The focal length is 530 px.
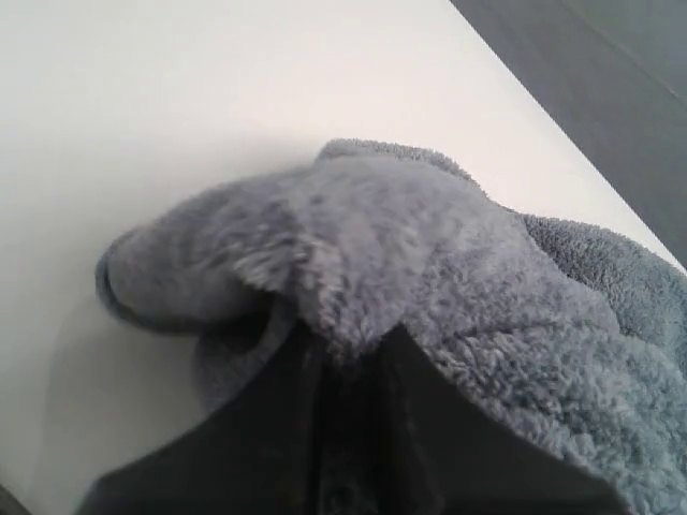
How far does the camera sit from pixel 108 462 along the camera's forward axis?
18.1 centimetres

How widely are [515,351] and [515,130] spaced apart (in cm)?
22.6

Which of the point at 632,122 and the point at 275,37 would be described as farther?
the point at 632,122

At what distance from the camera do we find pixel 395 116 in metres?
0.302

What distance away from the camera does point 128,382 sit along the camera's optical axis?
19.4 centimetres

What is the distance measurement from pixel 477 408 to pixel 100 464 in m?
0.152

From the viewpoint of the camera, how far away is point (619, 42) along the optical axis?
0.782 metres

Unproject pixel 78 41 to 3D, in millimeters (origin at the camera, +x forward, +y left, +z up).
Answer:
(260, 129, 95)

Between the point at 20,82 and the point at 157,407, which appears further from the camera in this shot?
the point at 20,82

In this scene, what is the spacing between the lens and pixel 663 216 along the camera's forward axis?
81.0 centimetres

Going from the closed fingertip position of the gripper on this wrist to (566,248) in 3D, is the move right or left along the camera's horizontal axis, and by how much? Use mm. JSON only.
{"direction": "right", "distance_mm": 90}

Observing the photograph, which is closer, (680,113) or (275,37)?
(275,37)

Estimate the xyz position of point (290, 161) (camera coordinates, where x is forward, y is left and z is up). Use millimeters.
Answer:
(264, 26, 38)

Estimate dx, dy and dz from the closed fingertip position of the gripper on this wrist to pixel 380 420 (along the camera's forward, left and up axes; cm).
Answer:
(-2.1, -0.5, -0.1)

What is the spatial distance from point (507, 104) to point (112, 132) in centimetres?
23.3

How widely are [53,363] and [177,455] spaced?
154mm

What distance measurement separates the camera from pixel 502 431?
7.2 centimetres

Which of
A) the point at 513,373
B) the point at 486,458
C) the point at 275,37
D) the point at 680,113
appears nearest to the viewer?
the point at 486,458

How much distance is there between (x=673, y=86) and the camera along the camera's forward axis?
73.5 centimetres

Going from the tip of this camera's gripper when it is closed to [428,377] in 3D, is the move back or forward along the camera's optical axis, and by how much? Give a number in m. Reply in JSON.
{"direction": "back", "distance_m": 0.032}

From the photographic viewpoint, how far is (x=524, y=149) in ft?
1.055

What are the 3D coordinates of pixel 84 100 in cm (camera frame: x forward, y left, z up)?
(24.6, 11.9, 6.3)

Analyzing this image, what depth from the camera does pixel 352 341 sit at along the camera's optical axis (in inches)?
4.18

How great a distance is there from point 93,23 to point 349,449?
10.00 inches

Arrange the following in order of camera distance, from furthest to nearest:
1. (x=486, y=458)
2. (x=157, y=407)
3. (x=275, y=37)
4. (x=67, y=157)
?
1. (x=275, y=37)
2. (x=67, y=157)
3. (x=157, y=407)
4. (x=486, y=458)

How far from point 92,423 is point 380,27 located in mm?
272

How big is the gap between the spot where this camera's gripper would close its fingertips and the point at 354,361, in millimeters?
17
